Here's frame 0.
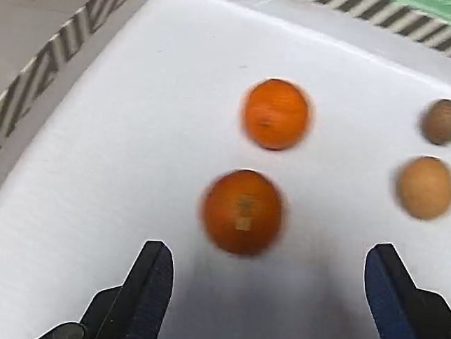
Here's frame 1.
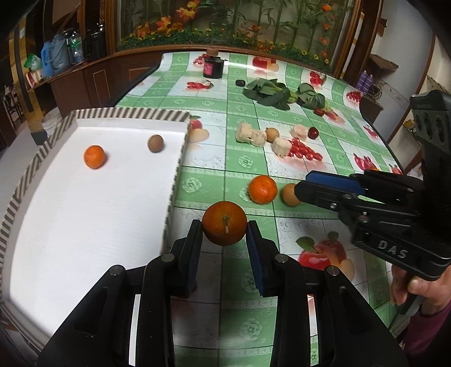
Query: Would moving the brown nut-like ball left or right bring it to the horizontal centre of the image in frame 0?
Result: Left
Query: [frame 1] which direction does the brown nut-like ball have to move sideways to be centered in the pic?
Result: Right
